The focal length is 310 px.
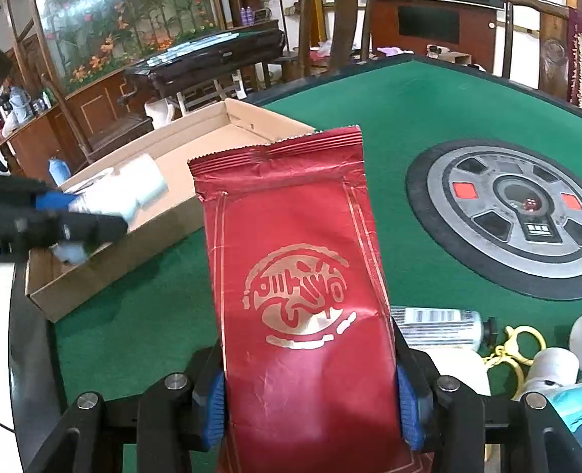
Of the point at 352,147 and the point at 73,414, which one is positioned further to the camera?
the point at 352,147

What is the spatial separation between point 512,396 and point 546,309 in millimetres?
70

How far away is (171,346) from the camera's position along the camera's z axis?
18.3cm

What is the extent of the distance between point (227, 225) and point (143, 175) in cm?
8.8

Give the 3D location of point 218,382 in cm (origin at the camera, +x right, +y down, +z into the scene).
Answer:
(-2.1, 4.2, 8.1)

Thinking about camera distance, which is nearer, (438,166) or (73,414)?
(73,414)

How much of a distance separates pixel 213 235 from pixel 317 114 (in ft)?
1.145

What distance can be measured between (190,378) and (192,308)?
131mm

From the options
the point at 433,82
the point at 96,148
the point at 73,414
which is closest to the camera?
the point at 73,414

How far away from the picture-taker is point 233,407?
0.267 ft

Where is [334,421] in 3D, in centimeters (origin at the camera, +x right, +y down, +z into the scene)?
(1.2, 5.4, 7.8)

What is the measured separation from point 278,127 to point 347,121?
106mm

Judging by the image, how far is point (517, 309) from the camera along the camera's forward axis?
0.157m

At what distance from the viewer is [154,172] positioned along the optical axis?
0.174 m

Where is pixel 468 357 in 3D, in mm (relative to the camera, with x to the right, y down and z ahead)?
(87, 60, 126)

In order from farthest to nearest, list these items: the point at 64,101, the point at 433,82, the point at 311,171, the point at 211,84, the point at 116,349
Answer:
the point at 211,84
the point at 64,101
the point at 433,82
the point at 116,349
the point at 311,171

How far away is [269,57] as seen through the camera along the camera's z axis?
5.644 ft

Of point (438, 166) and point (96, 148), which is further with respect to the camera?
point (96, 148)

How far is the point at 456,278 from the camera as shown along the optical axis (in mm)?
185

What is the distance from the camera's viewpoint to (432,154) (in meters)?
0.299

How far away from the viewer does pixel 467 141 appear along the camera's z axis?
312mm

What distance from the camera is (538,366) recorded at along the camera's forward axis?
0.110 metres

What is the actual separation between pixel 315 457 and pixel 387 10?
9.018 feet
